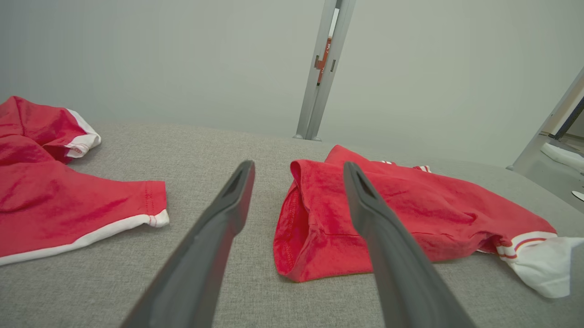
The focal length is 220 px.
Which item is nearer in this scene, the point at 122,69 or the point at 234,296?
the point at 234,296

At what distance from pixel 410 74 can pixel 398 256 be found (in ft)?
2.624

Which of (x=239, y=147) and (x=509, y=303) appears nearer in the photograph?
(x=509, y=303)

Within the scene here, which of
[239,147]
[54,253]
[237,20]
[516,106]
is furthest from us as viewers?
[516,106]

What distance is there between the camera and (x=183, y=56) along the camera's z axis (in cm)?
60.8

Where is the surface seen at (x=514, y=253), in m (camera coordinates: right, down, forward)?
(0.254, 0.110, 0.242)

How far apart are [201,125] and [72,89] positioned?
0.366m

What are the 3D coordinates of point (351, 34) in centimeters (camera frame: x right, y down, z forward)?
(17.0, -35.1, 63.3)

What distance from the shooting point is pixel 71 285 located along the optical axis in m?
0.161

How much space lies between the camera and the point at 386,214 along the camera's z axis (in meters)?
0.074

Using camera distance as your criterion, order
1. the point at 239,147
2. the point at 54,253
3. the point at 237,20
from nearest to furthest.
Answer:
the point at 54,253, the point at 239,147, the point at 237,20

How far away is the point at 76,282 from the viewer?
0.163m

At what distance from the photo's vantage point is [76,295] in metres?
0.156

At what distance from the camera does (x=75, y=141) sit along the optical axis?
27.1 centimetres

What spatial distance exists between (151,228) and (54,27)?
689 millimetres

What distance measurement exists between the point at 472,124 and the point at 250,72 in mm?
849

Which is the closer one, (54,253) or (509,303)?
(54,253)

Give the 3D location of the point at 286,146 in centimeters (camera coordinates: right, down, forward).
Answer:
(-1.0, -2.1, 41.4)

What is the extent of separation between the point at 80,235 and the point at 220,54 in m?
0.558

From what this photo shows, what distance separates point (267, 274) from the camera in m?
0.199

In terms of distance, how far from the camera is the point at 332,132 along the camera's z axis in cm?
79.6

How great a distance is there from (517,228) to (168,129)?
56.1 centimetres

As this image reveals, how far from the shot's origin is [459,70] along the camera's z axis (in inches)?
28.55
